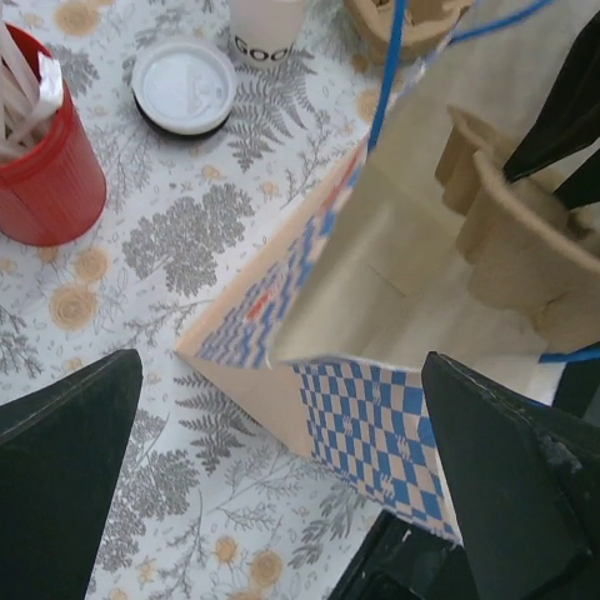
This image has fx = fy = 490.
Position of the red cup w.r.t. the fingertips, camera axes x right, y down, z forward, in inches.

(-6.8, -3.7, 7.8)

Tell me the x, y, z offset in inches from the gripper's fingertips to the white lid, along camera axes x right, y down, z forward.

(-3.7, -9.0, 12.1)

